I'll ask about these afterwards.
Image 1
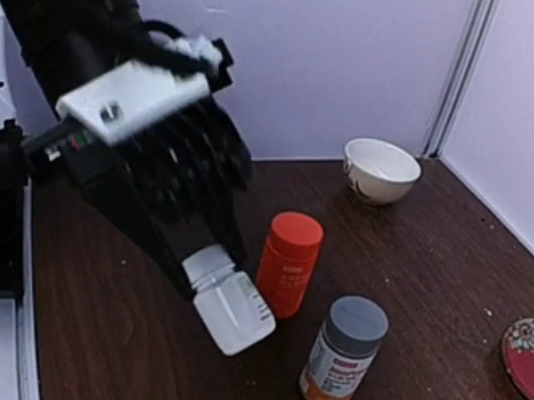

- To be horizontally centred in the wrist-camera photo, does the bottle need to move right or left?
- Left
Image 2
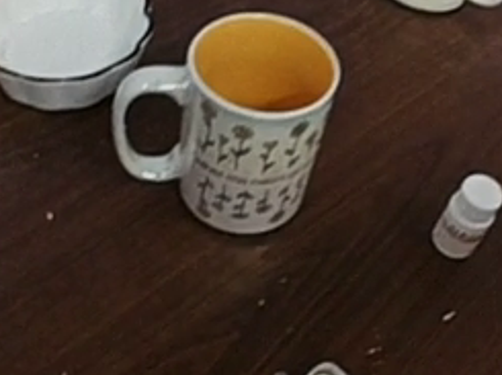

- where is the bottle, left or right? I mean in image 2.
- Right
